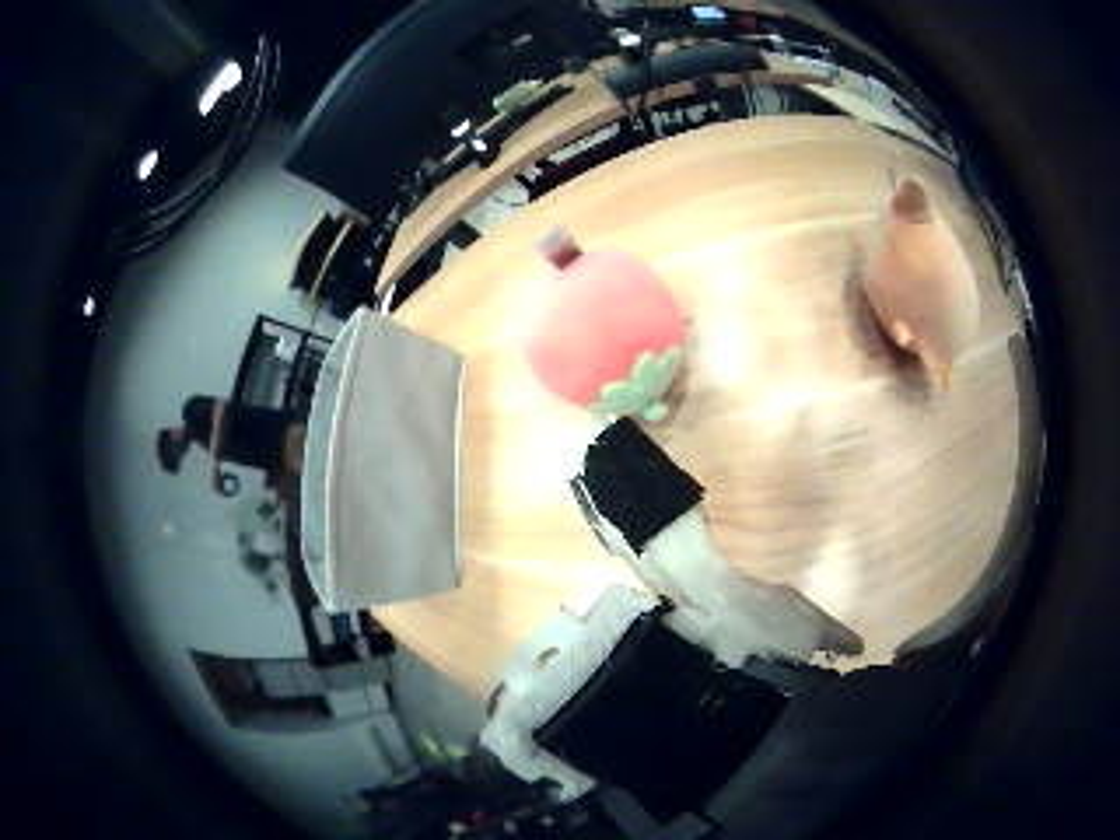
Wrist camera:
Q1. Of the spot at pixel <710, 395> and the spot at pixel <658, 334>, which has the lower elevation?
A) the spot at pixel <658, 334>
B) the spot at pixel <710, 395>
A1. B)

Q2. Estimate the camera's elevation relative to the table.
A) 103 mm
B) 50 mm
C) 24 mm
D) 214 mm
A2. D)

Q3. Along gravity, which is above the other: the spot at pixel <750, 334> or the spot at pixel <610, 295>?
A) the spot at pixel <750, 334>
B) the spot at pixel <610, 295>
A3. B)

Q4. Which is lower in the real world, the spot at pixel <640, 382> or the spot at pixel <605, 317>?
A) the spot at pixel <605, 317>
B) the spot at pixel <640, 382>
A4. B)

